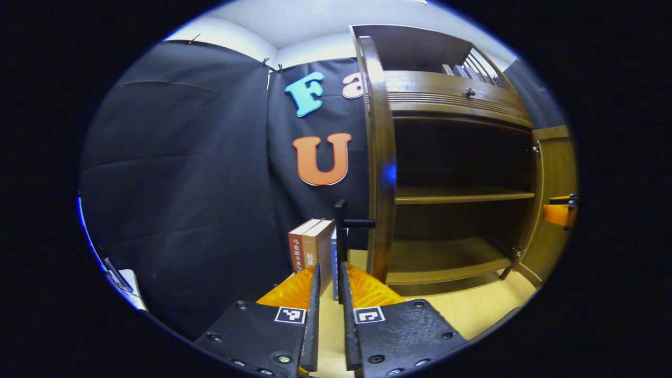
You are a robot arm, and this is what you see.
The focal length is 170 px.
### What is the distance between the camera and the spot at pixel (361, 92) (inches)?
I'd say 28.3 inches.

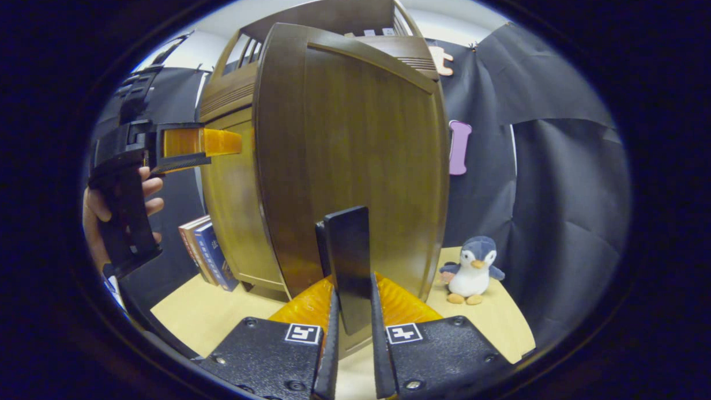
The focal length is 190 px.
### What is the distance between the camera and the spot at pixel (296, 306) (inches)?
I'd say 3.2 inches.

